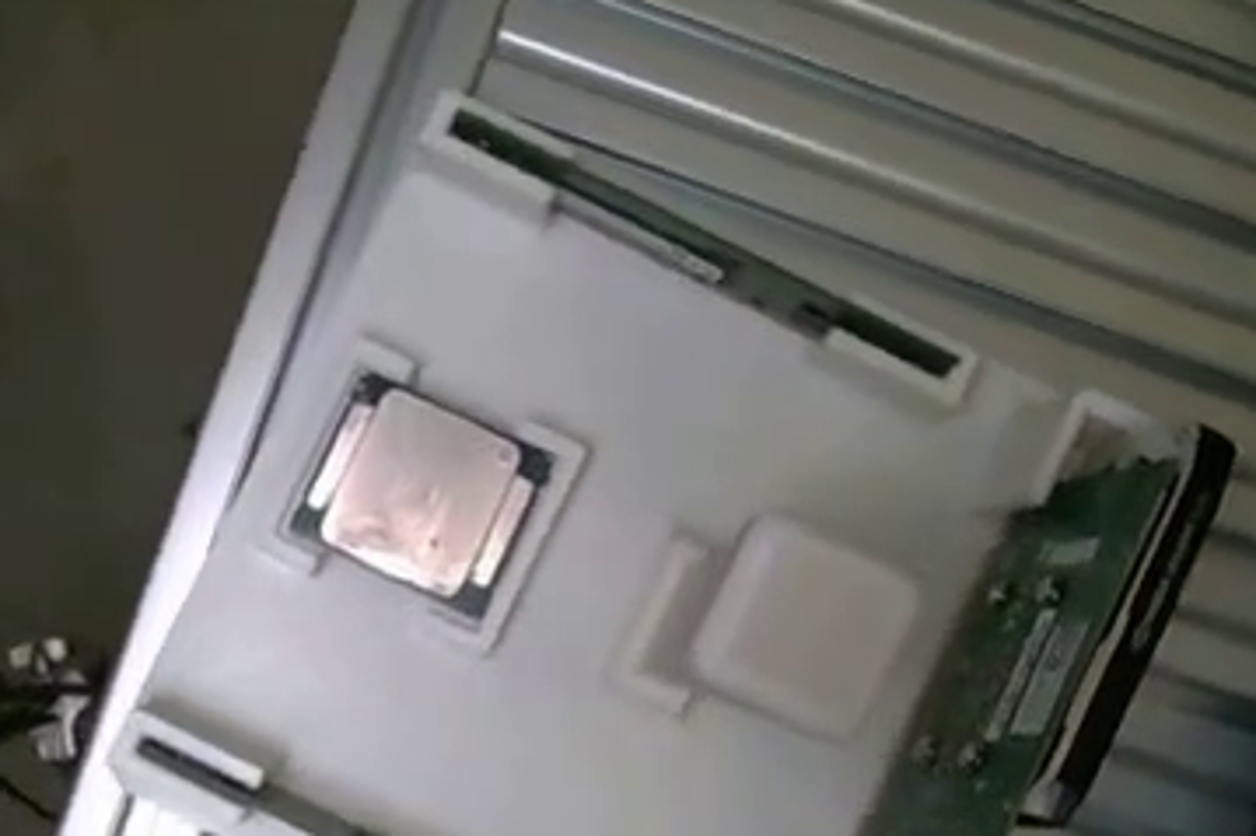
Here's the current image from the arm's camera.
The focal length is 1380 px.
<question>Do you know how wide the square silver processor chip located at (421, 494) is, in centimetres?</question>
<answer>Just about 5.0 cm.</answer>
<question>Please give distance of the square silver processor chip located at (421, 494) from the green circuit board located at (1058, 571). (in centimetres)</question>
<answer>Around 14.7 cm, point to point.</answer>
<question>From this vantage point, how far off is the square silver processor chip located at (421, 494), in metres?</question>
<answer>About 0.335 m from the camera.</answer>
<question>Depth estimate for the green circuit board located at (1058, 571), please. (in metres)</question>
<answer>About 0.303 m.</answer>
